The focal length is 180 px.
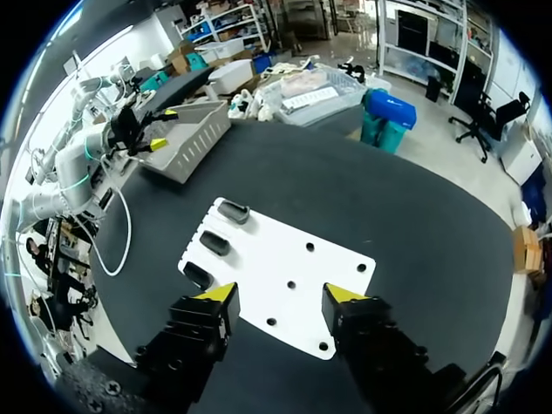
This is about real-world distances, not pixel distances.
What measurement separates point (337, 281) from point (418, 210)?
0.625 feet

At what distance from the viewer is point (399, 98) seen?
1.571 m

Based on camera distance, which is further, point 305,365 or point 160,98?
point 160,98

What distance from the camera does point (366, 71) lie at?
2000 millimetres

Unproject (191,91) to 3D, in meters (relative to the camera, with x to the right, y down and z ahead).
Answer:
(-0.623, -0.853, 1.056)

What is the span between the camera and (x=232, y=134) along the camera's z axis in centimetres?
45.4

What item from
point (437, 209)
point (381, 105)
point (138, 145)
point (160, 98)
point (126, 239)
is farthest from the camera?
point (160, 98)

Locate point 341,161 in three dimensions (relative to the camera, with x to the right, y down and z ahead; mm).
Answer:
(125, -89, 332)

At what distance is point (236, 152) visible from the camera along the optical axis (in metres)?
0.411

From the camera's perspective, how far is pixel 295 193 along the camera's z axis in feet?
1.049

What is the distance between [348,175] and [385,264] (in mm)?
169

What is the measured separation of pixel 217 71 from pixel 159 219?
168.3cm

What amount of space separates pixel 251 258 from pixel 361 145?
1.006ft

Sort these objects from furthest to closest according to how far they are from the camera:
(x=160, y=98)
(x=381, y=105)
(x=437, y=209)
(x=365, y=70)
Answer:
(x=365, y=70)
(x=160, y=98)
(x=381, y=105)
(x=437, y=209)

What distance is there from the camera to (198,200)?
36.8 centimetres

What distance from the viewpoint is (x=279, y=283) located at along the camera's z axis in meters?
0.244

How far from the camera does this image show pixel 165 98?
3.089ft

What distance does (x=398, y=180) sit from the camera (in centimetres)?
28.5

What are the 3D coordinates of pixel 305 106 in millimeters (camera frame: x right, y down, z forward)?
(112, -391, 632)

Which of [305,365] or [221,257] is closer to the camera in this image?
[305,365]

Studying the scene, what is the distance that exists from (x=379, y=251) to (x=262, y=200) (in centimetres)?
21.6

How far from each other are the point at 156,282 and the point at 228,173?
0.921ft

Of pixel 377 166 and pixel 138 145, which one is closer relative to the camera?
pixel 377 166
